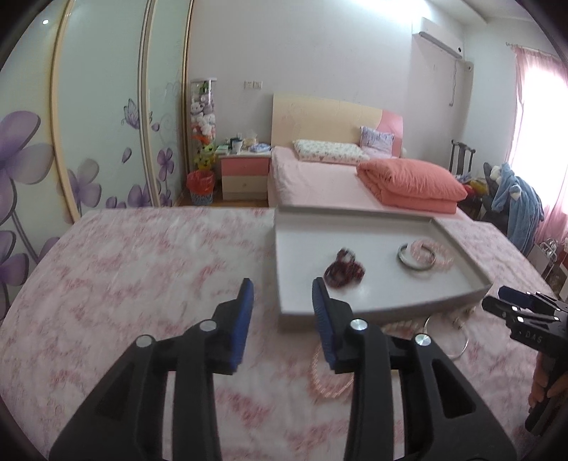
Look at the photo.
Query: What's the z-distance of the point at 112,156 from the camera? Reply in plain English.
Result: In this image, the depth of the point at 112,156 is roughly 33.0 in.
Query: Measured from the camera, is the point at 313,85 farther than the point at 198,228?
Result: Yes
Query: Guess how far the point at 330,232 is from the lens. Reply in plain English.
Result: In camera coordinates, the point at 330,232 has a depth of 13.9 in.
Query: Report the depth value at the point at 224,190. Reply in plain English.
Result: The camera sees the point at 224,190 at a depth of 77.0 in.
